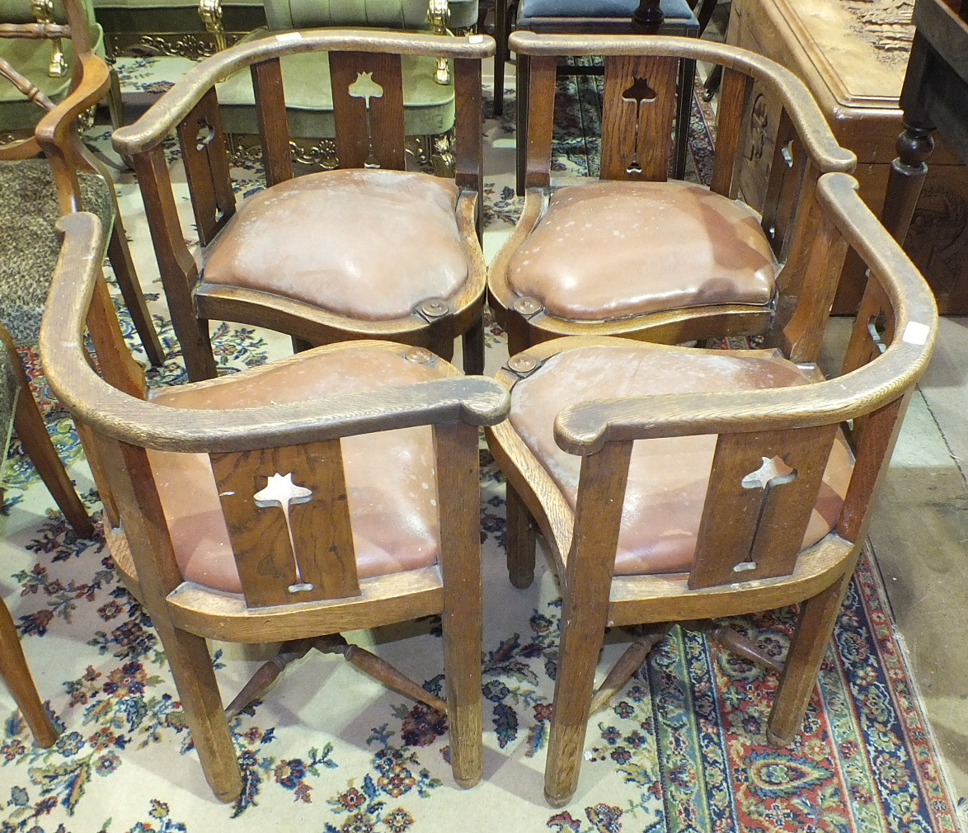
How distant is the chair arm support seen at (227, 422) from the brown leather seat cushion seen at (658, 459)?

Approximately 0.57 m.

Estimate how far from the lens the brown leather seat cushion seen at (658, 459) is.

About 1.89 m.

i need the depth for the chair arm support seen at (227, 422)

Roughly 1.62 m from the viewpoint.

Compare the depth of the point at (503, 648) and the point at (389, 405). Which is farther?

The point at (503, 648) is further.

What's the depth to the point at (212, 614)?

Close to 1.81 m.

I'd like the distance from the camera to the point at (847, 689).

That's 2.30 m.

Estimate the true distance between the point at (389, 405) and the point at (847, 689).

Looks like 1.04 m.

